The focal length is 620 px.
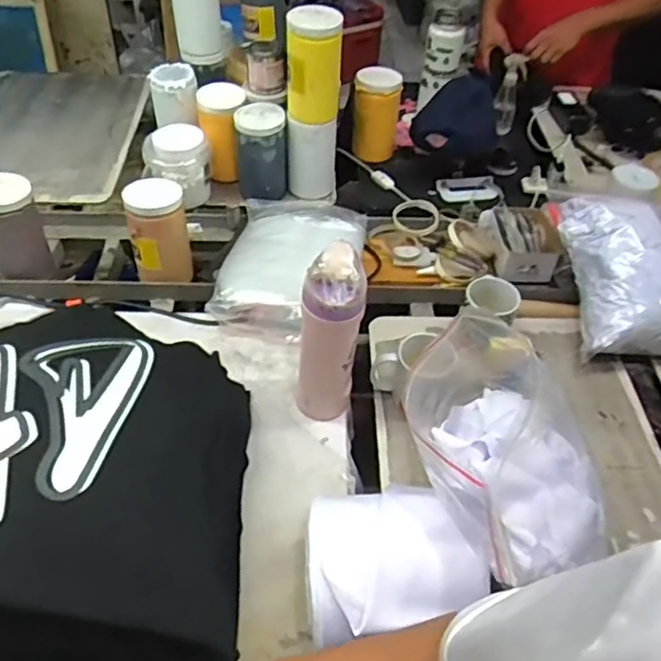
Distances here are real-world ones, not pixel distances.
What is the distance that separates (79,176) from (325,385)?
787mm

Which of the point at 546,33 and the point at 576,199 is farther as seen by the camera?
the point at 546,33

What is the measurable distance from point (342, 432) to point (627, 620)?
65.2 cm

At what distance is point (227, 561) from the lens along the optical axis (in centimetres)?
71.4

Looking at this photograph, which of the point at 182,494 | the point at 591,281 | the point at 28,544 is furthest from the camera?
the point at 591,281

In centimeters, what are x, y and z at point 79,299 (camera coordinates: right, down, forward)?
(-42.5, -5.2, 104.8)

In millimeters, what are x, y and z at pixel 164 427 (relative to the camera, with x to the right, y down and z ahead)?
(-190, 111, 708)

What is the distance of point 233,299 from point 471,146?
2.020 feet

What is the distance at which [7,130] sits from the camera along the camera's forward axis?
4.553ft

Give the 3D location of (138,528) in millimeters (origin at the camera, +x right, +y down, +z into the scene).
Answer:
(-194, 200, 625)

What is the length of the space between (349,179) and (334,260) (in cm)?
62.9

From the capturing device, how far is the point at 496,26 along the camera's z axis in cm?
157.0

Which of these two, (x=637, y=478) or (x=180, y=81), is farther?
(x=180, y=81)

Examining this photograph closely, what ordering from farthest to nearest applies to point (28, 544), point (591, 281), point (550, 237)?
point (550, 237) → point (591, 281) → point (28, 544)

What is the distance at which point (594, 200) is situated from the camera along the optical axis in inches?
40.24

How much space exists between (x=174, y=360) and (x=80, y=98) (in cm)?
99.9

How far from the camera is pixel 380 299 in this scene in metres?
1.145

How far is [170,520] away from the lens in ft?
2.159

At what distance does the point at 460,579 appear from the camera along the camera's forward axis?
1.995 ft

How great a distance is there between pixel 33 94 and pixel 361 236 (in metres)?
0.914

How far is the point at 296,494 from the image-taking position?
33.67 inches

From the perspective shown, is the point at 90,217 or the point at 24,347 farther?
the point at 90,217

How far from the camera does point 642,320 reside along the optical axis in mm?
949
